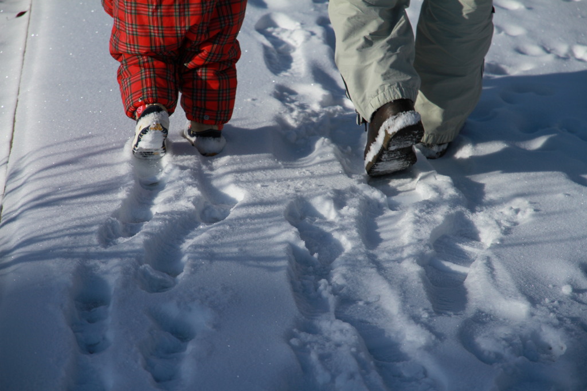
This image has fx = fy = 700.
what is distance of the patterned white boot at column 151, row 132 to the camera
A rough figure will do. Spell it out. one hundred eighty-seven centimetres
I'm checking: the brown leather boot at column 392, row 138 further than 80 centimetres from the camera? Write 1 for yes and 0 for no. 1
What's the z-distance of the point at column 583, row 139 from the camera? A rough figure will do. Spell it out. two hundred twenty-two centimetres
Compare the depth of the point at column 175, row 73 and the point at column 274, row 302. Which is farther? the point at column 175, row 73
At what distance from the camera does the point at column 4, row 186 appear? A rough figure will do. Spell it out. one hundred ninety centimetres
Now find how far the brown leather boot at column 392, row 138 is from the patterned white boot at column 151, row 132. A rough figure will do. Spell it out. sixty-four centimetres
